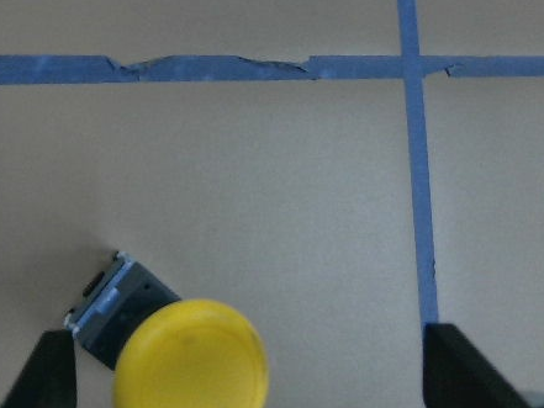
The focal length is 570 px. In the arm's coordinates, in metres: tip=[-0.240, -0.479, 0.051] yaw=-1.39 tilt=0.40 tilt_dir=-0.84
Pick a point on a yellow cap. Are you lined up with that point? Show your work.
Yellow cap: at (193, 366)
Where the gripper would land: (243, 342)
Gap right in the picture ≈ -0.015 m
Gap up in the picture ≈ -0.004 m
Picture right, in the arm's axes = (cos(yaw), sin(yaw)) = (cos(-1.39), sin(-1.39)) = (0.180, -0.984)
Picture up, in the arm's axes = (-sin(yaw), cos(yaw)) = (0.984, 0.180)
Move = gap right × picture right + gap up × picture up = -0.015 × (0.180, -0.984) + (-0.004) × (0.984, 0.180) = (-0.007, 0.014) m
New position = tip + move = (-0.240, -0.479) + (-0.007, 0.014) = (-0.247, -0.465) m
Length of the move = √((-0.007)² + 0.014²) = 0.016 m
Lined up (within 0.02 m)? 0.016 < 0.02, so yes
